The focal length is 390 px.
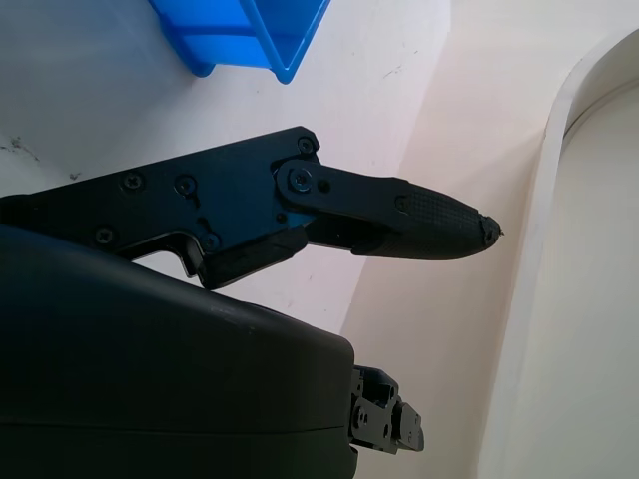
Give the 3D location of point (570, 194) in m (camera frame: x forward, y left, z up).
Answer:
(0.761, -0.474, 0.091)

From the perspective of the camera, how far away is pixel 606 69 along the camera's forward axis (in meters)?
0.72

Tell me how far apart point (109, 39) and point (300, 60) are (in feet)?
0.34

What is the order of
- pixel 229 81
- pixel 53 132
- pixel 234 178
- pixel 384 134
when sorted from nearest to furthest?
pixel 234 178
pixel 53 132
pixel 229 81
pixel 384 134

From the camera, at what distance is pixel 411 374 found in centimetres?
69.4

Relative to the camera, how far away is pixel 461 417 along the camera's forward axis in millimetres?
652

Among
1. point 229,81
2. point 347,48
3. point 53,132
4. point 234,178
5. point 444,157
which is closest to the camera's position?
point 234,178

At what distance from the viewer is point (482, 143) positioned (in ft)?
2.77

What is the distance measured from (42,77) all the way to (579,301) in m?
0.80

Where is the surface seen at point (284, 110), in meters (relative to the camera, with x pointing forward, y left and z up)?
(0.349, 0.039, 0.116)

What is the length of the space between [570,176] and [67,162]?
2.776ft

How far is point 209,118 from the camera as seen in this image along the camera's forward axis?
0.27 metres

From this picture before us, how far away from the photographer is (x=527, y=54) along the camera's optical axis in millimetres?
886

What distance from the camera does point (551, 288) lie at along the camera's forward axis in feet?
2.34

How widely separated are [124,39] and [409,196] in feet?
0.64

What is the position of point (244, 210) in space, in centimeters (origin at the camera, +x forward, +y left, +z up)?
(8.4, 1.8, 0.7)

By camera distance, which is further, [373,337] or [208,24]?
[373,337]

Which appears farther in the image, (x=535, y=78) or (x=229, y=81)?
(x=535, y=78)

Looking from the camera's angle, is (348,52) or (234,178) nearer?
(234,178)

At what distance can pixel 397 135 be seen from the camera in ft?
2.09

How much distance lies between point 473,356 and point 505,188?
34.7cm

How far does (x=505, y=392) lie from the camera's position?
0.56 meters

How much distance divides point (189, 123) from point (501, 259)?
2.100 feet
